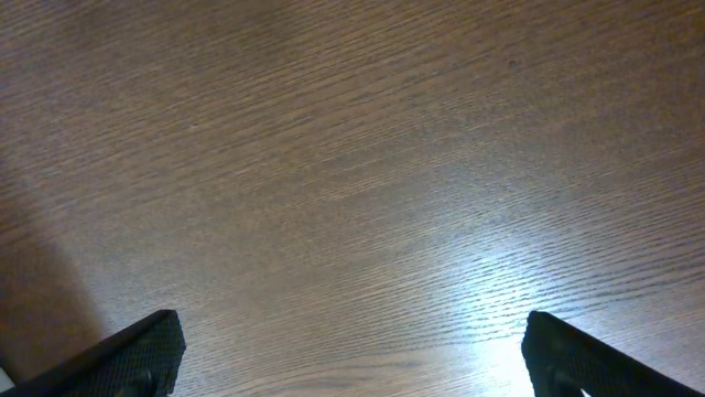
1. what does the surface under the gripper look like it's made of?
dark brown wood
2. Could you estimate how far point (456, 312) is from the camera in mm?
239
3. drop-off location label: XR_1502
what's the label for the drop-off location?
the drop-off location label is XR_1502.
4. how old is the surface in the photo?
can't tell from the photo
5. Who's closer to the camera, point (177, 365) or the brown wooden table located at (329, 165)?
point (177, 365)
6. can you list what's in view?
wooden surface, two black gripper fingers, a bit of something white at the corner
